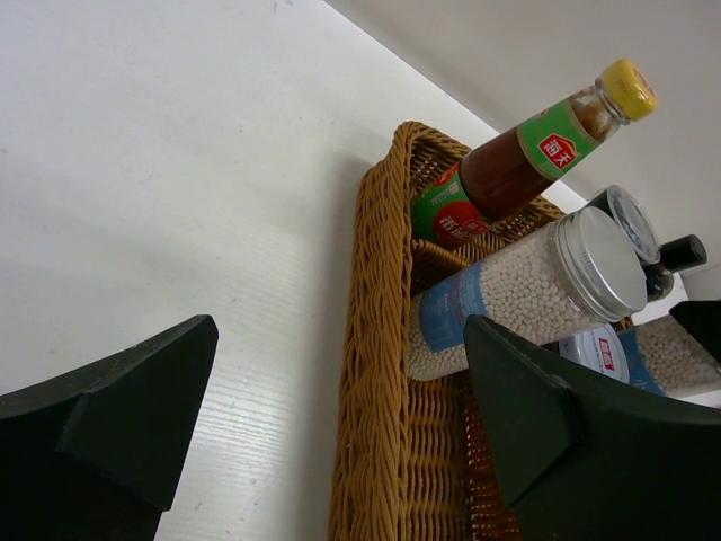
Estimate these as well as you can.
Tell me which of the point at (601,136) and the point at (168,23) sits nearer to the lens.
The point at (601,136)
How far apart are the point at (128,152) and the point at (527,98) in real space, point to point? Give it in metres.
About 0.503 meters
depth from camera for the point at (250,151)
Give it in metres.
About 0.321 meters
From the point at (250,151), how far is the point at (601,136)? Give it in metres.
About 0.228 meters
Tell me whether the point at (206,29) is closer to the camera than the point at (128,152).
No
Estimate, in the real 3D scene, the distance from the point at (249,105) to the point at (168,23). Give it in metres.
About 0.083 meters
